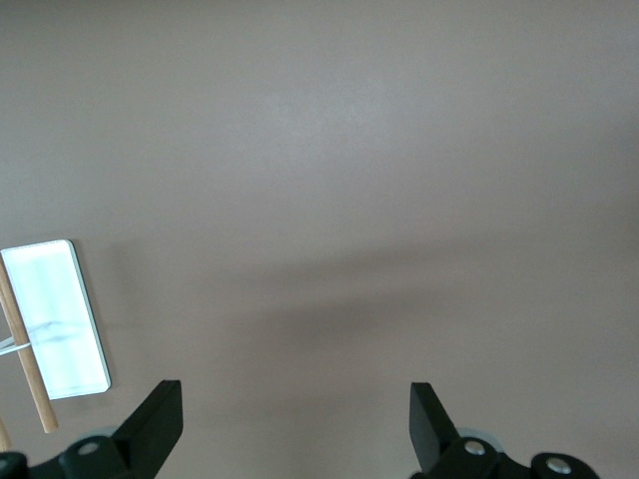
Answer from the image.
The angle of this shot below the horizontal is 79 deg.
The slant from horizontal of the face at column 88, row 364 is 1 deg.
